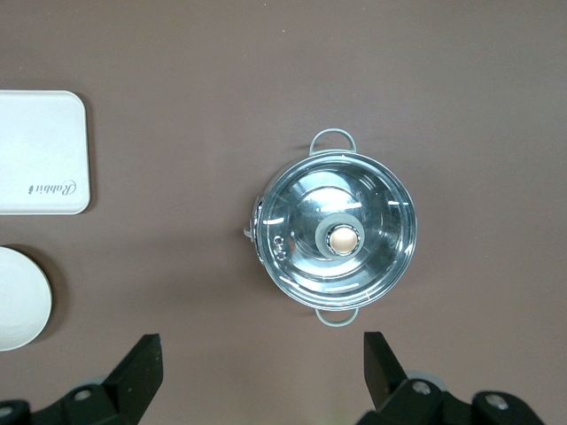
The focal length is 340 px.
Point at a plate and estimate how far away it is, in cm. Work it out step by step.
Pixel: (24, 285)
Edge pixels: (25, 256), (25, 344)
Span in pixels = 344 - 256 = 88 px
Physical span: about 16.7 cm
Distance = focal length * physical span / span in pixels = 340 * 16.7 / 88 = 64.5 cm
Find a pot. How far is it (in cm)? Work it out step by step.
Pixel: (333, 229)
Edge pixels: (279, 287), (391, 173)
Span in pixels = sqrt((391 - 279)^2 + (287 - 173)^2) = 160 px
Physical span: about 24.2 cm
Distance = focal length * physical span / span in pixels = 340 * 24.2 / 160 = 51.4 cm
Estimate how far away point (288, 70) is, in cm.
61.2
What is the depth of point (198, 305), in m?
0.66
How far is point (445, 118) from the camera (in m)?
0.63
